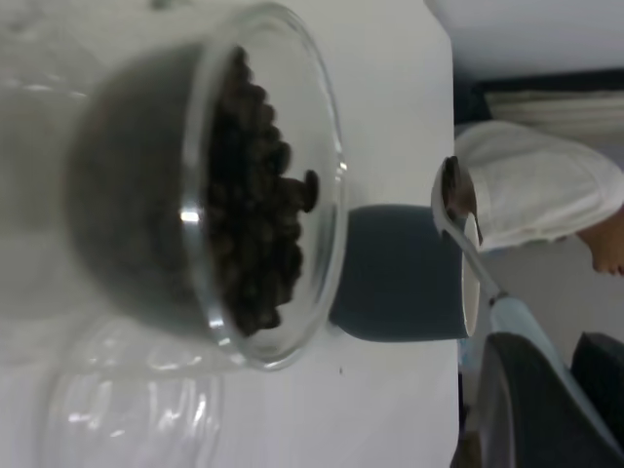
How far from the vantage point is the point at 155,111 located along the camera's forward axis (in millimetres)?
118

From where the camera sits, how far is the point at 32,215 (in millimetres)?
174

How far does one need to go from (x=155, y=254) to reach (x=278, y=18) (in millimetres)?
65

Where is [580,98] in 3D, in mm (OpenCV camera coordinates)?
(470, -256, 1084)

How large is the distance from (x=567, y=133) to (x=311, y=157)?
3.600 ft

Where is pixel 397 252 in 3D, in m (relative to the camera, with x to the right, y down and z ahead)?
(0.047, 0.007, 0.360)

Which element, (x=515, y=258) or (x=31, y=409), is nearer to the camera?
(x=31, y=409)

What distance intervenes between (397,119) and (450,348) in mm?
427

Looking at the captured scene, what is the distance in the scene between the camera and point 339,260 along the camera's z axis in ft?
0.614

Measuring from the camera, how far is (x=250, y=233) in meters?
0.146

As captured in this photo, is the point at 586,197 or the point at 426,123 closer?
the point at 426,123

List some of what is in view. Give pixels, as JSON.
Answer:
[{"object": "spoon", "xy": [441, 212]}]

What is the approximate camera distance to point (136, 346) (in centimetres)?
21.7

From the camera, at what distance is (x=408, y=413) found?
0.606 metres

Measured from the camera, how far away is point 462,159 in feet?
3.657

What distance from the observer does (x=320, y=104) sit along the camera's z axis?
0.178 meters

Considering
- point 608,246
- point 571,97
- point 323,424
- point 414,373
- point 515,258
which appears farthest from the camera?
point 515,258

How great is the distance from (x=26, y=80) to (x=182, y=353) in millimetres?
119
